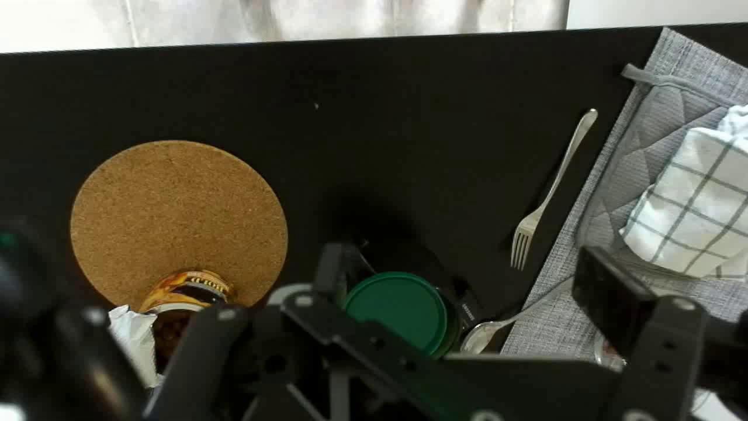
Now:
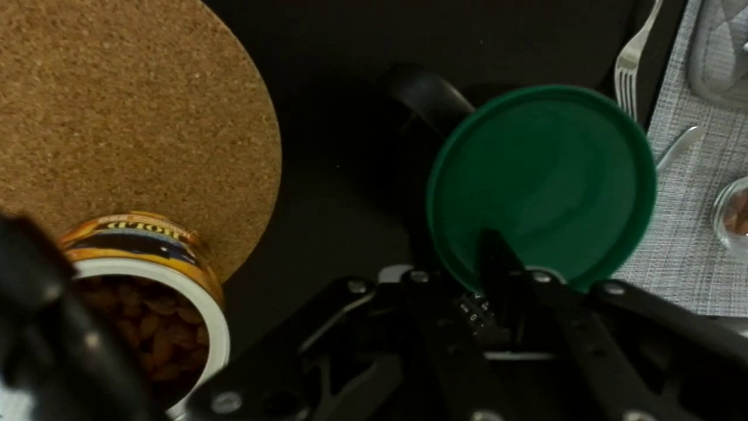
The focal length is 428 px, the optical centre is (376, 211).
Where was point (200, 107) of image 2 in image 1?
[248, 224]
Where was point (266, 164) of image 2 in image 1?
[276, 256]
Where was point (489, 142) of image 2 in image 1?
[367, 293]
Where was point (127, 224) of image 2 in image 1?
[200, 280]
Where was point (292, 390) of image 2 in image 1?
on the gripper
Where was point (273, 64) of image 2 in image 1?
[291, 205]
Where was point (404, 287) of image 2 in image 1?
on the gripper
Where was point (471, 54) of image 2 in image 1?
[412, 212]
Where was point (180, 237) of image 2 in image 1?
[223, 290]
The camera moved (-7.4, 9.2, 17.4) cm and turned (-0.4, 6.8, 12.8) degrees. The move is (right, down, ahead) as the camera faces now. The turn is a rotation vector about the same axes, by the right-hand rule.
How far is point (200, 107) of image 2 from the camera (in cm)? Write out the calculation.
Match in image 1: (248, 224)
Lens distortion: small
With the camera's turn undone = (248, 224) rotated by (0.4, -6.8, -12.8) degrees = (197, 257)
Shift in y = 257 - 107 = 150 px
Pixels from centre = 257 - 211 = 46 px
Depth = (focal length * move down - pixels from centre * move ahead) / shift = (428 * 9.2 - 46 * 17.4) / 150 = (3937.6 - 800.4) / 150 = 3137.2 / 150 = 20.9 cm
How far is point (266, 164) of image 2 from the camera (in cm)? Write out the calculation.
Match in image 1: (276, 256)
Lens distortion: small
With the camera's turn undone = (276, 256) rotated by (0.4, -6.8, -12.8) degrees = (234, 282)
Shift in y = 282 - 164 = 118 px
Pixels from centre = 282 - 211 = 71 px
Depth = (focal length * move down - pixels from centre * move ahead) / shift = (428 * 9.2 - 71 * 17.4) / 118 = (3937.6 - 1235.4) / 118 = 2702.2 / 118 = 22.9 cm
